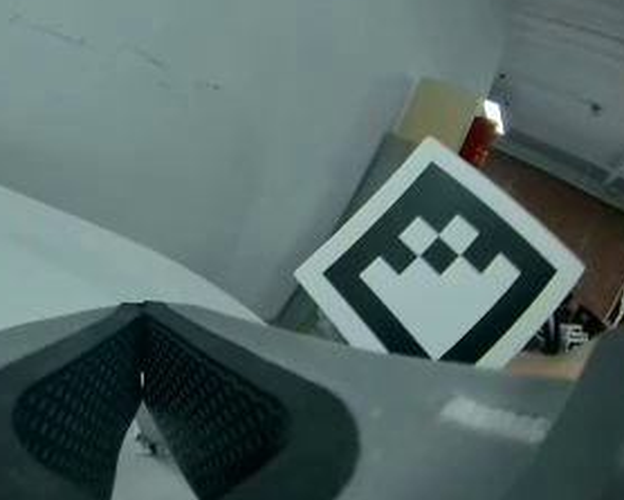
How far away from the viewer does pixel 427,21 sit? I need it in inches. I'd say 33.2in.
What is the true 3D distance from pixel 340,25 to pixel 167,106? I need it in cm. Roughly 38.7cm in a straight line.
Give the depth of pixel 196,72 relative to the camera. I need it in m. Looks like 0.406m.
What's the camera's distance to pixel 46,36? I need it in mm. Depth: 228mm.
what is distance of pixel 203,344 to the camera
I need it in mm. Estimated at 86mm.
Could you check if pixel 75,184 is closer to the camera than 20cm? No.
